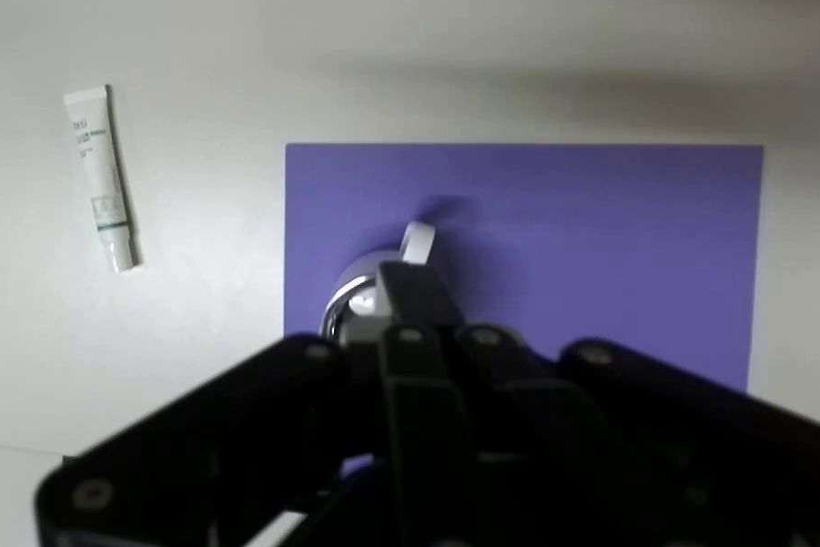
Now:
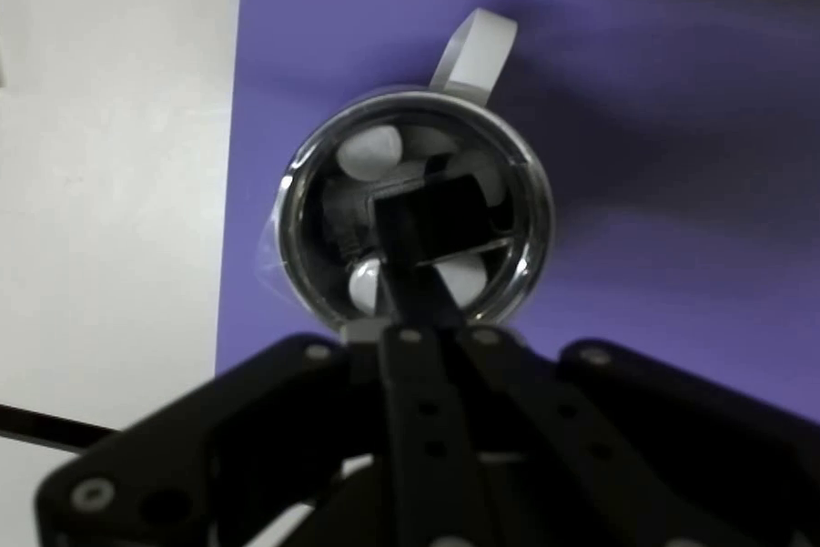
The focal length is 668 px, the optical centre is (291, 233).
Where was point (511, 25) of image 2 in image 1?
[431, 228]
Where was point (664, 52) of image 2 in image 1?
[533, 221]
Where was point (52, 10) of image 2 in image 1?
[173, 218]
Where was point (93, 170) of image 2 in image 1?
[200, 310]
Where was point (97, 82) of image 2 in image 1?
[201, 258]
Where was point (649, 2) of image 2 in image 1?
[519, 195]
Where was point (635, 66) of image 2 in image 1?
[518, 230]
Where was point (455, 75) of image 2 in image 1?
[404, 259]
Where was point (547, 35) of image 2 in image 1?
[464, 216]
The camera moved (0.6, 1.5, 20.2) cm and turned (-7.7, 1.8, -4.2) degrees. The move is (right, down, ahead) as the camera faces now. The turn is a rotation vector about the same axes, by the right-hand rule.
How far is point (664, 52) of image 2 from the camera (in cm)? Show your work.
Match in image 1: (533, 221)
Lens distortion: small
With the camera's turn undone = (533, 221) rotated by (7.7, -1.8, 4.2) degrees = (515, 148)
Shift in x = 515 - 664 = -149 px
Pixels from centre = 515 - 291 = 224 px
Depth = (focal length × move right - pixels from centre × move ahead) / shift = (668 × 0.6 - 224 × 20.2) / (-149) = (400.8 - 4524.8) / (-149) = -4124 / (-149) = 27.7 cm
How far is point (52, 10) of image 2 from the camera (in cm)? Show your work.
Match in image 1: (173, 218)
Lens distortion: small
With the camera's turn undone = (173, 218) rotated by (7.7, -1.8, 4.2) degrees = (154, 117)
Shift in y = 117 - 10 = 107 px
Pixels from centre = 117 - 233 = -116 px
Depth = (focal length × move down - pixels from centre × move ahead) / shift = (668 × 1.5 - (-116) × 20.2) / 107 = (1002 - (-2343.2)) / 107 = 3345.2 / 107 = 31.3 cm
